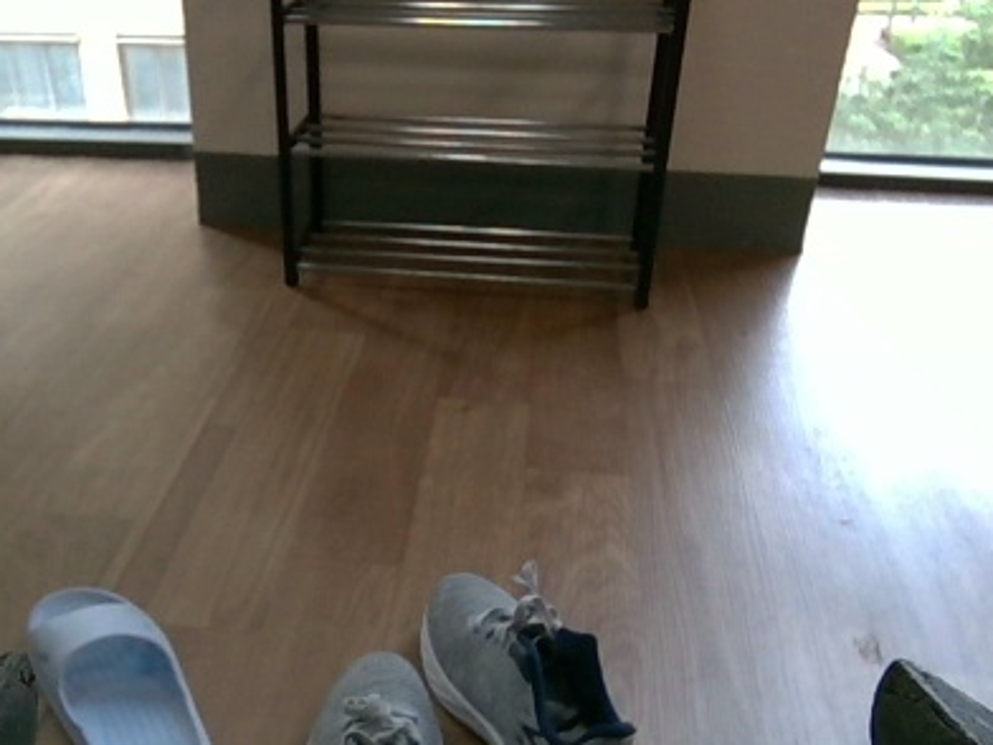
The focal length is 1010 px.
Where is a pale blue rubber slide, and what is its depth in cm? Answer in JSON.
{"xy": [105, 662], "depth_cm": 75.6}
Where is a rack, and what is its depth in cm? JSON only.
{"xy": [317, 244], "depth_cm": 158.2}
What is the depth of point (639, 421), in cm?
113.4
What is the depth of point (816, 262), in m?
1.545
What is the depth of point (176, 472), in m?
1.029
